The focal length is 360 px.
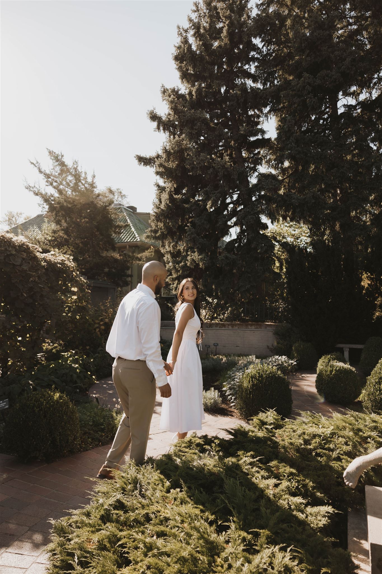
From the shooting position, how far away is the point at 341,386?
6.78m

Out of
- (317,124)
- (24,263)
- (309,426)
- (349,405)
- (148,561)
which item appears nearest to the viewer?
(148,561)

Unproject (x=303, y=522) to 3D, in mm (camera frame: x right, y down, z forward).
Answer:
(675, 1408, 2166)

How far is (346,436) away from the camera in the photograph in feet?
11.5

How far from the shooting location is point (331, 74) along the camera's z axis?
13.7 meters

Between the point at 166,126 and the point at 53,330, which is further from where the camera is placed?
the point at 166,126

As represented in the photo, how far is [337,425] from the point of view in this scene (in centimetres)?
375

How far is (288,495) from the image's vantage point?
2463mm

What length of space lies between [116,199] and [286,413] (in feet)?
75.5

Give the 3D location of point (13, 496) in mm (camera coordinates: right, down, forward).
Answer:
(-1591, 1876, 3248)

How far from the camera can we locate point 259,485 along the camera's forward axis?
2543mm

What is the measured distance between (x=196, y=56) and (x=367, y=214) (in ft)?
32.5

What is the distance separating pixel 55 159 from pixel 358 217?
1500 centimetres

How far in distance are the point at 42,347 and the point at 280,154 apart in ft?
39.7

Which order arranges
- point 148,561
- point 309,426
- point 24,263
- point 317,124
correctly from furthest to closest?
point 317,124, point 24,263, point 309,426, point 148,561

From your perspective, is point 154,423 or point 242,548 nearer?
point 242,548

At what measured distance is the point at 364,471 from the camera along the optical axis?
3.01 metres

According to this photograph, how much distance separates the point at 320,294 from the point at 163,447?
28.6ft

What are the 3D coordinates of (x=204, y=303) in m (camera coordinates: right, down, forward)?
(0.59, 0.71, 16.00)

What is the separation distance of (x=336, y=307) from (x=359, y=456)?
9.16 meters

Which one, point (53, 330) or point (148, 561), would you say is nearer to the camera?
point (148, 561)

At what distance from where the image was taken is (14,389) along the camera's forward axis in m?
5.25

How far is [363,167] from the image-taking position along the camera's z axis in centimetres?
1342
